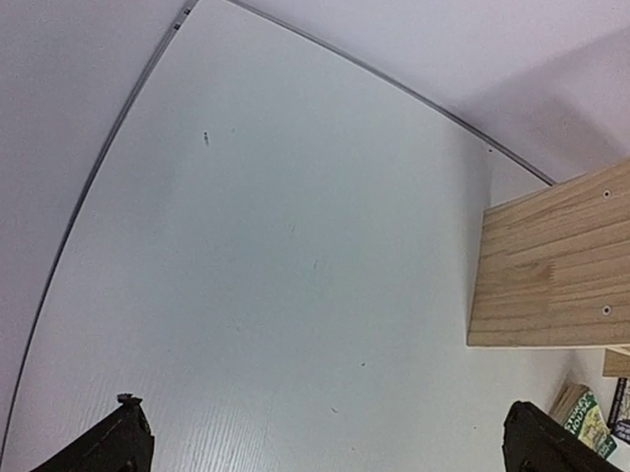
Operator: Determine whether the point at (432, 62) or the point at (541, 17) is closer to the camera. Tell me briefly.
Robot: The point at (541, 17) is the nearer one.
Operator: Determine whether the point at (414, 118) or the point at (417, 366) is closer to the camera. Tell me briefly.
Robot: The point at (417, 366) is the nearer one.
Operator: Determine whether the point at (108, 48) or the point at (246, 97) is closer to the camera. Tell me briefly.
Robot: The point at (108, 48) is the nearer one.
Operator: Where along the depth axis is the point at (629, 15), counting from the camera? Tell me briefly.
Robot: Roughly 0.333 meters.
